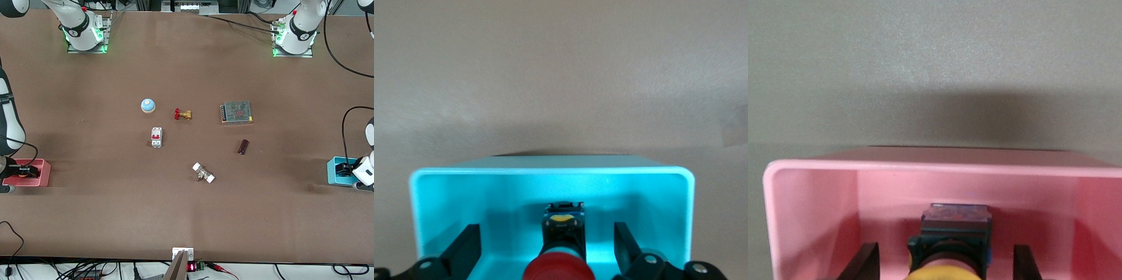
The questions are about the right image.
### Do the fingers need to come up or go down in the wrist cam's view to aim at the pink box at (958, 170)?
up

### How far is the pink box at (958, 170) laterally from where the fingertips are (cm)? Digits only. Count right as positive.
0.6

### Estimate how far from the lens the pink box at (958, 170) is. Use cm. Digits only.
12.1

